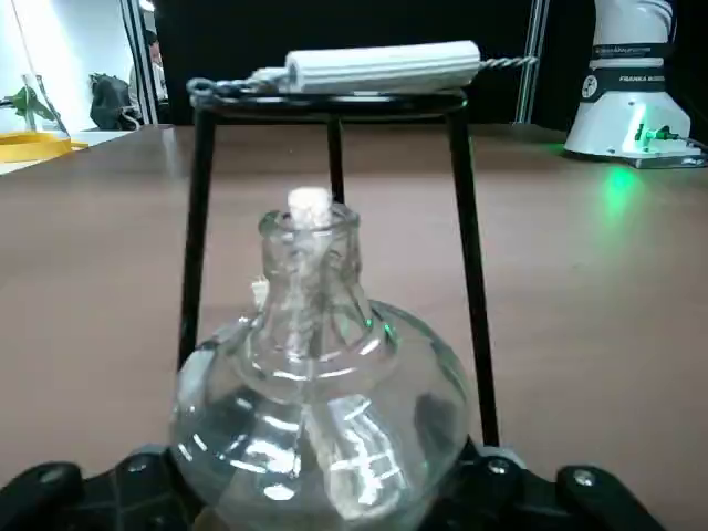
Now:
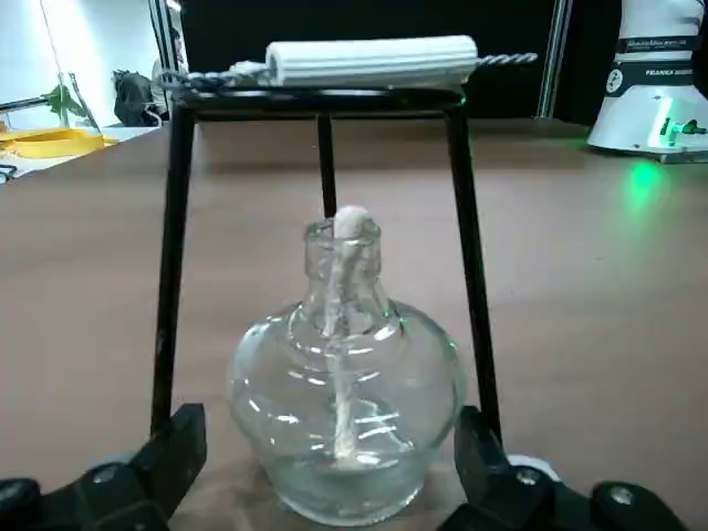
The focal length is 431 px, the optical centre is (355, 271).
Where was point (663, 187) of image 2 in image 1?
[639, 192]
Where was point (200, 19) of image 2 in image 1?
[178, 20]
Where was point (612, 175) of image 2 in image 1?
[589, 180]
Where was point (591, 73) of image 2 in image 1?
[566, 79]
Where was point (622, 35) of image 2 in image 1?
[596, 42]
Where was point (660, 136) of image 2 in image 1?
[635, 141]
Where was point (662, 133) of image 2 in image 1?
[636, 138]
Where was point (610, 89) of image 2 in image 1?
[585, 94]
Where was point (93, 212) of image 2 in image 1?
[52, 221]
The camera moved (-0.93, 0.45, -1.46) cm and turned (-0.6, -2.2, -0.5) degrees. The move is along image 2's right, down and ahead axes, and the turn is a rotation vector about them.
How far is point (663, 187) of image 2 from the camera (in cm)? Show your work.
Same point in image 1: (639, 192)
Lens distortion: small
Corrected for the turn = (639, 192) rotated by (0.6, 2.2, 0.5) degrees = (665, 188)
Parallax in x = 665 - 663 = 2 px, too small to triangulate
Depth ≈ 54.6 cm
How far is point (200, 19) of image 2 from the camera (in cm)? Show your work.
Same point in image 1: (178, 20)
Lens distortion: small
Corrected for the turn = (178, 20) rotated by (0.6, 2.2, 0.5) degrees = (198, 16)
Parallax in y = 16 - 19 = -3 px, too small to triangulate
Depth ≈ 120.0 cm
